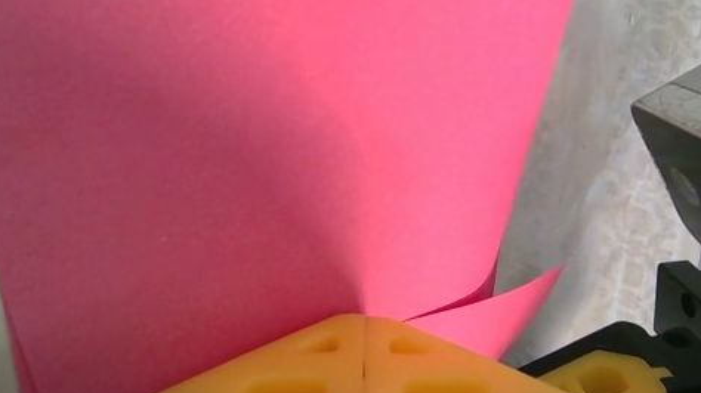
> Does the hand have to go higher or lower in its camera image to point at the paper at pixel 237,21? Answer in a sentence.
Nudge it up.
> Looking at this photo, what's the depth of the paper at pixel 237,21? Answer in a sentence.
The paper at pixel 237,21 sits about 7 cm away.
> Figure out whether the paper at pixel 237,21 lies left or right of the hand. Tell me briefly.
Left, no doubt.
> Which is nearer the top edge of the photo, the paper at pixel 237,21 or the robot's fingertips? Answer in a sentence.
The paper at pixel 237,21 is nearer the top of the photo than the robot's fingertips.
